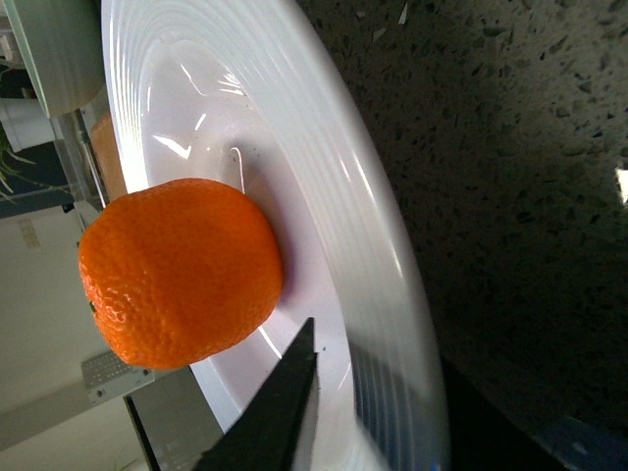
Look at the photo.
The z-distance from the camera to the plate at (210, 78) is 134 mm.
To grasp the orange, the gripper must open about 65 mm.
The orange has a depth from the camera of 124 mm.
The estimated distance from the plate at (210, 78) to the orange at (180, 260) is 63 mm.
